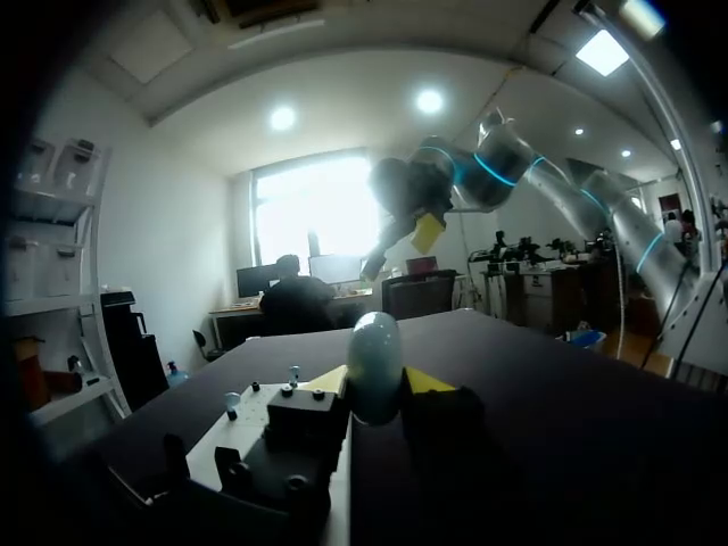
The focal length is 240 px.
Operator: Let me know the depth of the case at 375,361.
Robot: approximately 9.9 centimetres
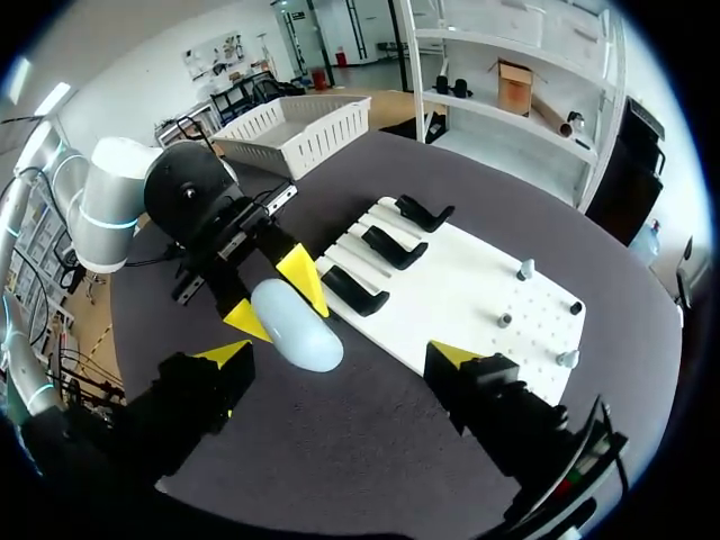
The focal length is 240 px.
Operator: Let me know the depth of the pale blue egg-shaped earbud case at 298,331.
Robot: approximately 9.6 centimetres
